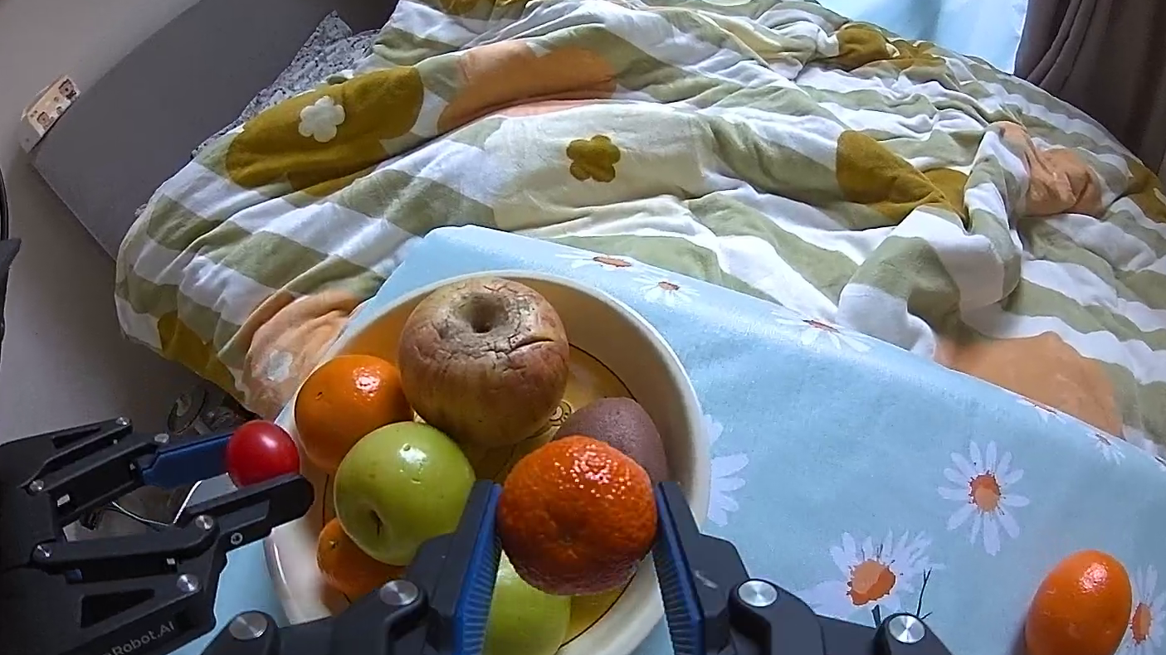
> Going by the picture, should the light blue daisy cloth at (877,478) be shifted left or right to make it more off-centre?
right
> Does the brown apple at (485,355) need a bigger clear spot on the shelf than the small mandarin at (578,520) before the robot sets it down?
yes
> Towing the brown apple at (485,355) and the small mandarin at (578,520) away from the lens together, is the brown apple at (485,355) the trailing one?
no
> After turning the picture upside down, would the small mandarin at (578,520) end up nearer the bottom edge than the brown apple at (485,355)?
no
